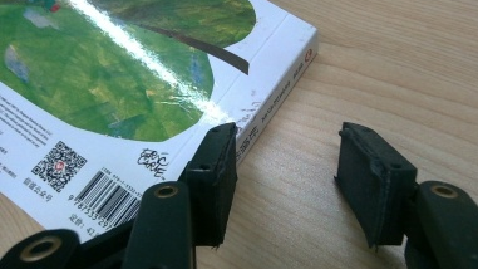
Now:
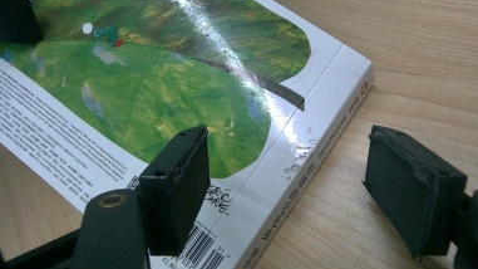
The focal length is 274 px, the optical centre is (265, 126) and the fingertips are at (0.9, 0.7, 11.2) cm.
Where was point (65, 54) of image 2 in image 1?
out of view
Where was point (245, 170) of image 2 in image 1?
[184, 133]
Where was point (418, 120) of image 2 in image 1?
[344, 88]
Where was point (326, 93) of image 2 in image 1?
[271, 58]
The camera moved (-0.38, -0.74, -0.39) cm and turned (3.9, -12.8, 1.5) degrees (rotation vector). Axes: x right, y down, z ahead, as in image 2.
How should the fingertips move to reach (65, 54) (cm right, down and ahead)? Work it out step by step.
Same point in image 1: out of view, so can't triangulate
Estimated depth ≈ 13.3 cm
Right of the camera = (x - centre x) · depth / focal length = (65 - 265) · 13.3 / 274 = -9.7 cm
Down from the camera = (y - centre y) · depth / focal length = (54 - 126) · 13.3 / 274 = -3.5 cm
Offset = (right, down, depth) - fingertips = (-9.7, -3.5, 13.3) - (0.9, 0.7, 11.2) = (-10.6, -4.2, 2.1) cm
If I closed now, would that point be between the fingertips? no
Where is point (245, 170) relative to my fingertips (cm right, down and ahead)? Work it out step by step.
Same point in image 1: (184, 133)
Lens distortion: small
Corrected for the turn = (184, 133) rotated by (-3.9, 12.8, -1.5) degrees = (248, 152)
Shift in y = 152 - 170 = -18 px
Pixels from centre = 152 - 126 = 26 px
Depth = (focal length · move down - pixels from centre · move ahead) / shift = (274 · (-0.74) - 26 · (-0.39)) / (-18) = (-202.76 - (-10.14)) / (-18) = -192.62 / (-18) = 10.7 cm
Right of the camera = (x - centre x) · depth / focal length = (245 - 265) · 10.7 / 274 = -0.8 cm
Down from the camera = (y - centre y) · depth / focal length = (170 - 126) · 10.7 / 274 = 1.7 cm
Offset = (right, down, depth) - fingertips = (-0.8, 1.7, 10.7) - (0.9, 0.7, 11.2) = (-1.7, 1.0, -0.5) cm
If I closed now, would that point be between the fingertips? yes
